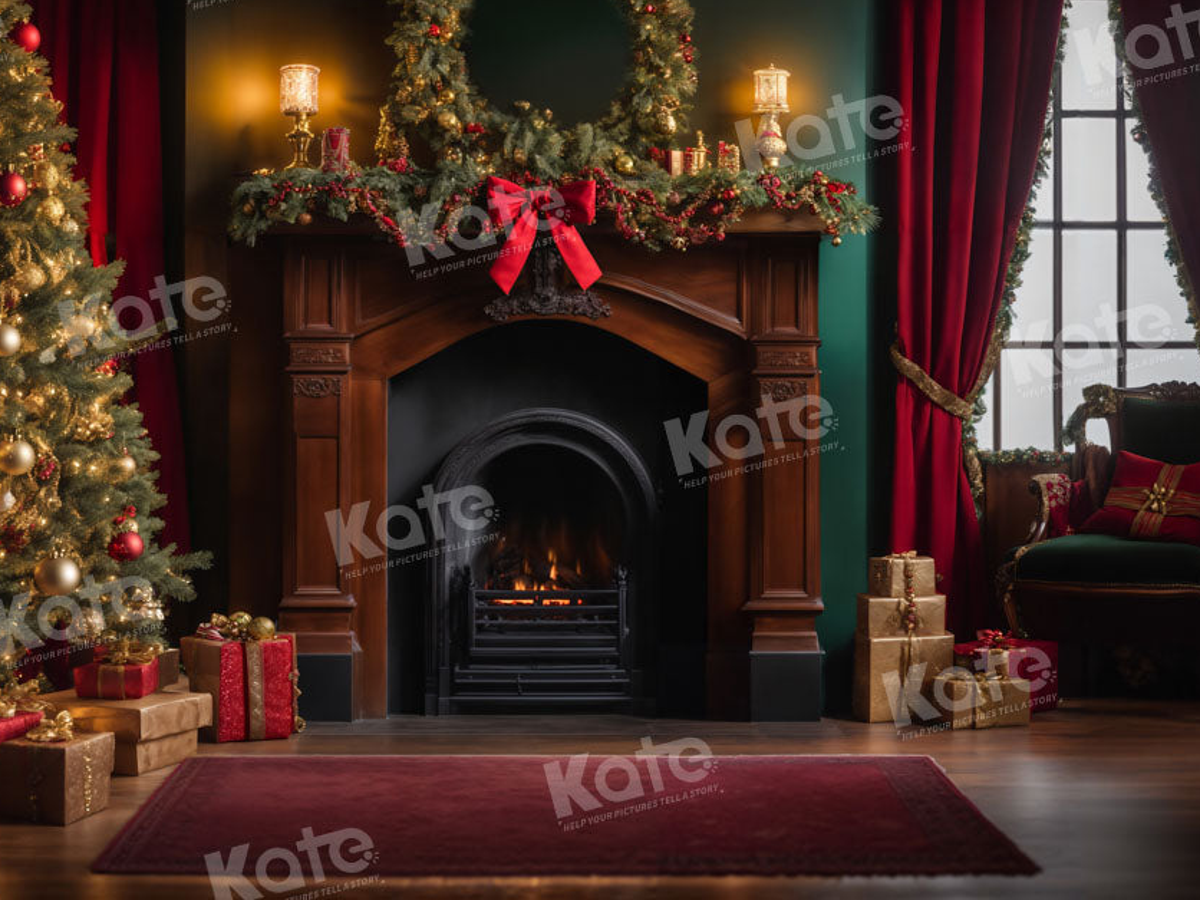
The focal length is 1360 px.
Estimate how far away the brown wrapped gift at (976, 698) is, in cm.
472.7
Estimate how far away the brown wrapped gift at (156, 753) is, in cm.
415.2
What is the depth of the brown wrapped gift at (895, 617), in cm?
491.8
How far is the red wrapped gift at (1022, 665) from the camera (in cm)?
489.8
